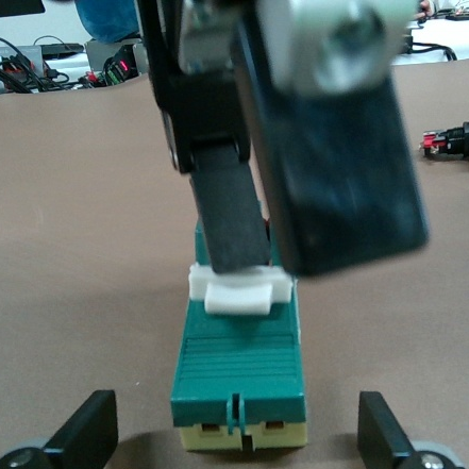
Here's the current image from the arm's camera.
Input: How far does the dark green block at 239,362 sit from the gripper fingertips?
Output: roughly 0.038 m
